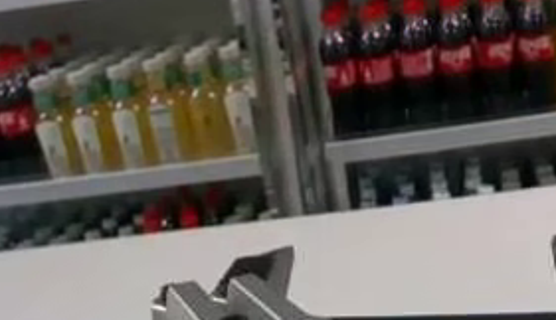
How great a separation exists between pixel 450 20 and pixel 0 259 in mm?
764

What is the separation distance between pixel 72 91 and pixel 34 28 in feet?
1.319

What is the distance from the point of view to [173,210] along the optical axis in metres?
1.395

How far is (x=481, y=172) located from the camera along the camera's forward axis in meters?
1.313

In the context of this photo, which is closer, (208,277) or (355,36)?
(208,277)

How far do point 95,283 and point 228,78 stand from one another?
0.655 metres

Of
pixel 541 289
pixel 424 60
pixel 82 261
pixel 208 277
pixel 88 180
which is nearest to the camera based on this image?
pixel 541 289

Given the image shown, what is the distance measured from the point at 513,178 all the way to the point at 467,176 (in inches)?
3.60

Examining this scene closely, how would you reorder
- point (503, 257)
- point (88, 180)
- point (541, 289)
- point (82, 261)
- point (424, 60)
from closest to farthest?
point (541, 289)
point (503, 257)
point (82, 261)
point (424, 60)
point (88, 180)

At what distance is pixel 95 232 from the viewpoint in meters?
1.450

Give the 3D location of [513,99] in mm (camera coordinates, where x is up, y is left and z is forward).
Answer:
(107, -424, 1127)

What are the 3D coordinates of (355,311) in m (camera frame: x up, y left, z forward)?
(-0.112, -0.059, 0.493)

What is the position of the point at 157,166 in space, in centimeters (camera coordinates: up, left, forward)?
(-1.0, 21.3, 128.1)

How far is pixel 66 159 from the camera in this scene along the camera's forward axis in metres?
1.331

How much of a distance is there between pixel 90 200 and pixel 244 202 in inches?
14.40

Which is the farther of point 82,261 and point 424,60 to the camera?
point 424,60

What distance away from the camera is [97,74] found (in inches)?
51.96

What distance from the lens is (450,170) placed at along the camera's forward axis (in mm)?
1324

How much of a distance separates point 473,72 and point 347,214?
1.898ft

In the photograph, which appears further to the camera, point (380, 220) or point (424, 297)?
point (380, 220)

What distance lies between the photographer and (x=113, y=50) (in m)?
1.580

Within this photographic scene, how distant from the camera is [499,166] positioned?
4.271 ft

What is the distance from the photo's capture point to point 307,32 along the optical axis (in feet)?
3.931
